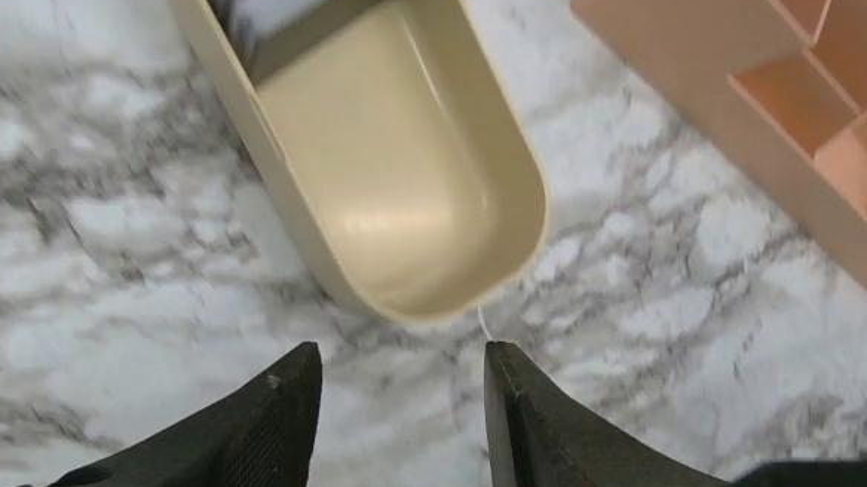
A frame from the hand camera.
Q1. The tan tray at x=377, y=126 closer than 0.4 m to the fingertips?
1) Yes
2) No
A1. 1)

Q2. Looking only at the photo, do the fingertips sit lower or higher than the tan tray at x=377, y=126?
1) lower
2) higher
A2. 1)

